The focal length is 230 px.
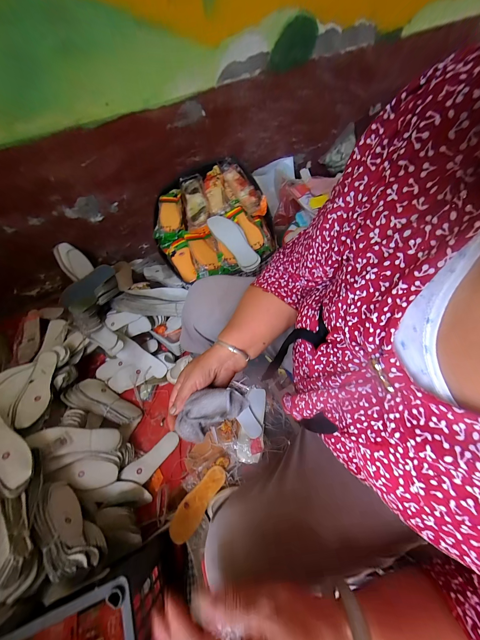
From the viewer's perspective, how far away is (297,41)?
2.426 ft

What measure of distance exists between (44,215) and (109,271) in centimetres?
26.4

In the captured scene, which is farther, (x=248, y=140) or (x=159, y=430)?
(x=248, y=140)

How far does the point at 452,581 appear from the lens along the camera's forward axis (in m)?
0.220

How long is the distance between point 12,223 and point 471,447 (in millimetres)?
1160

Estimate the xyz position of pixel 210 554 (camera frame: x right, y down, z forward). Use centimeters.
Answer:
(-3.4, 26.6, 25.7)

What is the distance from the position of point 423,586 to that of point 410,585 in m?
0.012

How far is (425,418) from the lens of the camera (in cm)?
17.2

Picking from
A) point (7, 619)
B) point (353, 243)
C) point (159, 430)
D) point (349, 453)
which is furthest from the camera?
point (159, 430)

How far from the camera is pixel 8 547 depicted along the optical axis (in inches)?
17.57

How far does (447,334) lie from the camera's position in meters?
0.157

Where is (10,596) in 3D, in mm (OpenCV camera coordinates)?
(-427, 515, 422)

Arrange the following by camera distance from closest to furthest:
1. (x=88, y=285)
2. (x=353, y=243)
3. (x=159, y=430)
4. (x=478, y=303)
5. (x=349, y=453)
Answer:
1. (x=478, y=303)
2. (x=353, y=243)
3. (x=349, y=453)
4. (x=159, y=430)
5. (x=88, y=285)

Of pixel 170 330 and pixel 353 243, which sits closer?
pixel 353 243

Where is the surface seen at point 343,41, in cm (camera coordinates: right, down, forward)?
(38.4, -103.3, 83.9)

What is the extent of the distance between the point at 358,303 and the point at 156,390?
0.748 metres

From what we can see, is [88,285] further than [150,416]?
Yes

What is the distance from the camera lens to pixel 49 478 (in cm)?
58.5

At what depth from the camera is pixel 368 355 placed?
0.198m

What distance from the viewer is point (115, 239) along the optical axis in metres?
0.976

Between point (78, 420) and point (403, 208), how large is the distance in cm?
87.0

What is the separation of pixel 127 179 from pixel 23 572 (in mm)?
1087

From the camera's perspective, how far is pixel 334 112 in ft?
3.506
